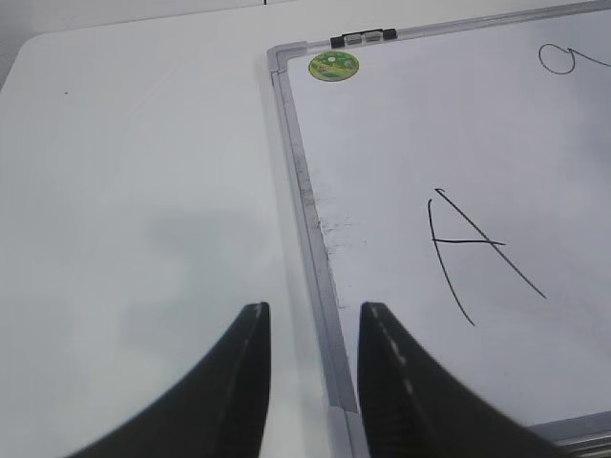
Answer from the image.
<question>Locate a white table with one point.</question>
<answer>(x=144, y=191)</answer>
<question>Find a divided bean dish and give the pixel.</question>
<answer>I'd need a view that shows the divided bean dish, and this one doesn't.</answer>
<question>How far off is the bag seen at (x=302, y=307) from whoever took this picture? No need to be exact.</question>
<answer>I can't spot any bag.</answer>
